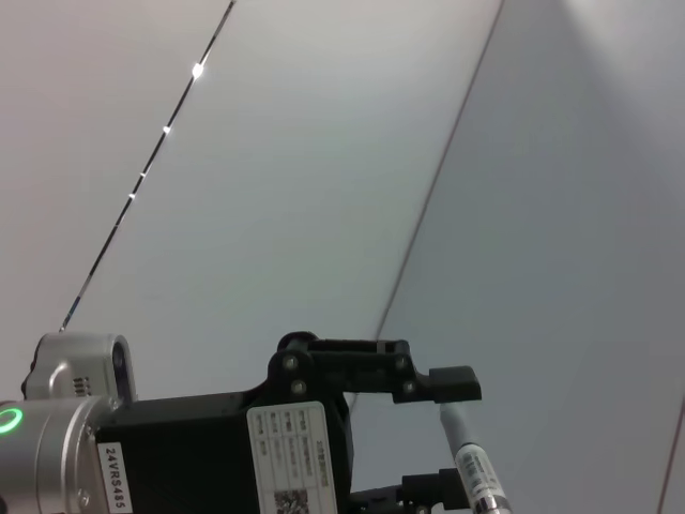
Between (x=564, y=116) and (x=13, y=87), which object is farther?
(x=564, y=116)

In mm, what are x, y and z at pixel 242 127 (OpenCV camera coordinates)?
(-129, -157, 783)

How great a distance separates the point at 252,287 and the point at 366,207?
0.641 ft

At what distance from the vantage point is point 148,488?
8.19 inches

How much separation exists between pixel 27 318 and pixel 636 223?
60.3cm

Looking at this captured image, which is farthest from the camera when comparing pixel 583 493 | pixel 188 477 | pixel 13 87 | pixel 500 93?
pixel 500 93

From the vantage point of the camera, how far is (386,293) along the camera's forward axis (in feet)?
2.854

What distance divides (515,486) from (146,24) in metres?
0.621

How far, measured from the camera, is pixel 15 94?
2.142 ft

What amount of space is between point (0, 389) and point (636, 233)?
63.1cm

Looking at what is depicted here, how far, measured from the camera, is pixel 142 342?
2.305 ft

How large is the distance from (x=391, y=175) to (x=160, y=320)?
0.364 metres

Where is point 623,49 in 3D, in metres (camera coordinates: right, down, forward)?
(0.315, -0.241, 0.754)

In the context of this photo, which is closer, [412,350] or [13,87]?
[13,87]

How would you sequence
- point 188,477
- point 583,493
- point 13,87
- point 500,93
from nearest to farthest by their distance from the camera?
point 188,477 → point 583,493 → point 13,87 → point 500,93

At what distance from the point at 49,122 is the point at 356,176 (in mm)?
369

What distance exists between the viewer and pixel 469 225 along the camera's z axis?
32.28 inches

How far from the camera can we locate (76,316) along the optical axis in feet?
2.201

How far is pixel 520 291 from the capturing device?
70.4 centimetres

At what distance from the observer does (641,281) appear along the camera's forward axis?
600mm

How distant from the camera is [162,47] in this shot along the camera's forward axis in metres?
0.741

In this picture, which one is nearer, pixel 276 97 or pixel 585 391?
pixel 585 391

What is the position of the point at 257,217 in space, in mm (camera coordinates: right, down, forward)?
(-112, -49, 782)
